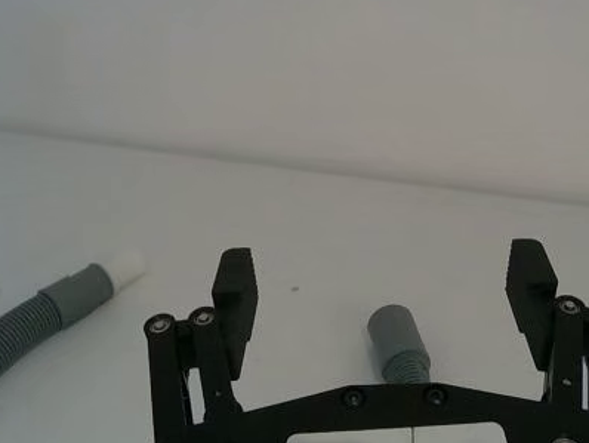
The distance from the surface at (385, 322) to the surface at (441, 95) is 20.5 cm.
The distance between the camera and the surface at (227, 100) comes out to 49.0 cm.
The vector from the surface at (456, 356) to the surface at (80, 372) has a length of 20.7 cm.
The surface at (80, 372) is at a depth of 33.1 cm.
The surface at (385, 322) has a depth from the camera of 31.2 cm.
